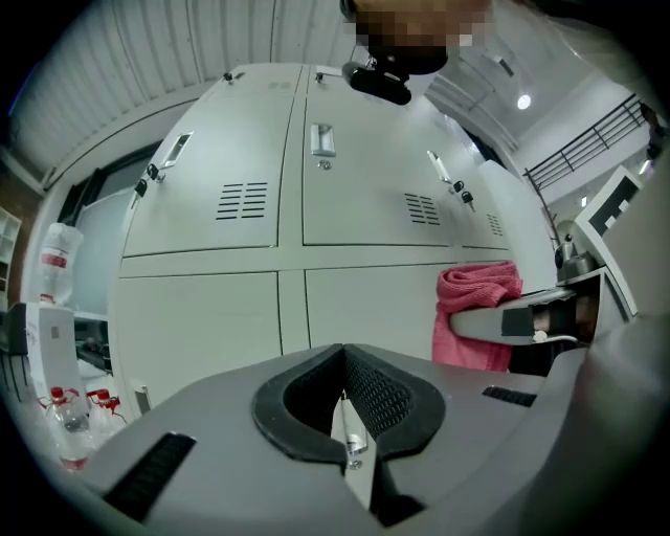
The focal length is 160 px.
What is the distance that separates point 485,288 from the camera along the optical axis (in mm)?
94

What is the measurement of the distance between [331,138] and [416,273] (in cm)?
28.2

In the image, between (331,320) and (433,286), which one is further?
(433,286)

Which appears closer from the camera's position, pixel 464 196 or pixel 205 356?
pixel 205 356

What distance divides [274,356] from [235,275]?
10.1cm

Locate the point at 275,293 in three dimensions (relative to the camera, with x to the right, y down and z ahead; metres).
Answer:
(-0.071, 0.030, 0.169)

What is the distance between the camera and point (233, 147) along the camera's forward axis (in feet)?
0.67

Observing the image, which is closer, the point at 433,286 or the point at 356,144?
the point at 433,286

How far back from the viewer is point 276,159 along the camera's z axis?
0.21 metres

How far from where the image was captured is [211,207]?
174 mm

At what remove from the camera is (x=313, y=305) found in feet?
0.57

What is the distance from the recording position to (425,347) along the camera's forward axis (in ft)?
0.63

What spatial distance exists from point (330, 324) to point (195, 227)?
21.5 centimetres

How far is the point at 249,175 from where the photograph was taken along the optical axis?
0.646 feet

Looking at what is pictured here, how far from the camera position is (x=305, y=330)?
0.17 metres

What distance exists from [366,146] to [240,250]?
0.961ft

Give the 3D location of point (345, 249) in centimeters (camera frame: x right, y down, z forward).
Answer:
(0.9, -2.3, 20.0)

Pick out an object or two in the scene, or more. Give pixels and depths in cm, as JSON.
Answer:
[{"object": "lockers", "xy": [315, 208], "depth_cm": 20.5}, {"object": "cloth", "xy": [477, 283], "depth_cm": 10.0}]
